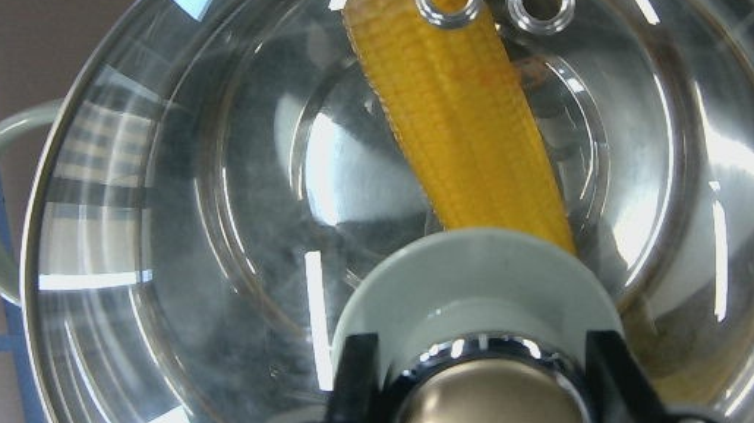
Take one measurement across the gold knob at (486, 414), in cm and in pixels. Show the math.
Actual span ≈ 3.6 cm
Edge pixels: (400, 414), (580, 414)
Apparent span = 580 - 400 = 180 px
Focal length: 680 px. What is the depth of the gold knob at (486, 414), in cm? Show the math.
Distance = focal length · actual span / apparent span = 680 · 3.6 / 180 = 13.6 cm
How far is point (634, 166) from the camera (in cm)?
27.0
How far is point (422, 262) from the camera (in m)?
0.159
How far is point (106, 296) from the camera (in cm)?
20.3
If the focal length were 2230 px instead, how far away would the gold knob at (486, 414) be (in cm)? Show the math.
Distance = focal length · actual span / apparent span = 2230 · 3.6 / 180 = 44.6 cm
